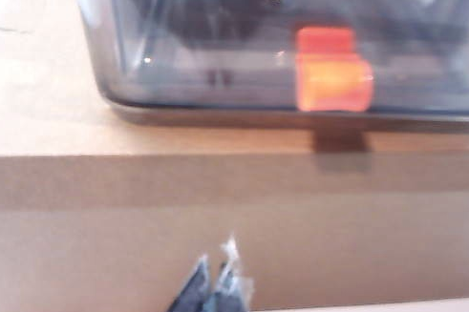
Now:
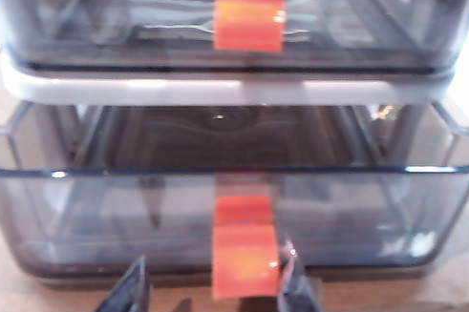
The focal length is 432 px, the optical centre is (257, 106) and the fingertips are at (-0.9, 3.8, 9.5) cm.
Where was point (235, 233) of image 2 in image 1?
[321, 57]
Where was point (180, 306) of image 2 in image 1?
[256, 142]
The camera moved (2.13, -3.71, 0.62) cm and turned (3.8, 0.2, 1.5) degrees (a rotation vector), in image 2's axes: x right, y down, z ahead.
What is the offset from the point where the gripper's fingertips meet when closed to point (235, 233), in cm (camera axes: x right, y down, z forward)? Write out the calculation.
Same point in image 1: (321, 57)
Lens distortion: small
Corrected for the turn = (321, 57) rotated by (-3.8, -0.2, -1.5) degrees = (318, 84)
Disparity in y = 84 - 233 = -149 px
Pixels from centre = 84 - 106 = -22 px
Depth = (focal length * move down - pixels from centre * move ahead) / disparity = (432 * (-3.71) - (-22) * 0.62) / (-149) = (-1602.72 - (-13.64)) / (-149) = -1589.08 / (-149) = 10.7 cm
Right of the camera = (x - centre x) * depth / focal length = (235 - 257) * 10.7 / 432 = -0.5 cm
Down from the camera = (y - centre y) * depth / focal length = (233 - 106) * 10.7 / 432 = 3.1 cm
Offset = (right, down, depth) - fingertips = (-0.5, 3.1, 10.7) - (-0.9, 3.8, 9.5) = (0.4, -0.7, 1.2) cm
Between the fingers? maybe
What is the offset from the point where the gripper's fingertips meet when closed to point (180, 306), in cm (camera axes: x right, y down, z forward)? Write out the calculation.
Same point in image 1: (256, 142)
Lens distortion: small
Corrected for the turn = (256, 142) rotated by (-3.8, -0.2, -1.5) degrees = (256, 171)
Disparity in y = 171 - 306 = -135 px
Pixels from centre = 171 - 106 = 65 px
Depth = (focal length * move down - pixels from centre * move ahead) / disparity = (432 * (-3.71) - 65 * 0.62) / (-135) = (-1602.72 - 40.3) / (-135) = -1643.02 / (-135) = 12.2 cm
Right of the camera = (x - centre x) * depth / focal length = (180 - 257) * 12.2 / 432 = -2.2 cm
Down from the camera = (y - centre y) * depth / focal length = (306 - 106) * 12.2 / 432 = 5.6 cm
Offset = (right, down, depth) - fingertips = (-2.2, 5.6, 12.2) - (-0.9, 3.8, 9.5) = (-1.3, 1.8, 2.7) cm
Between the fingers? no
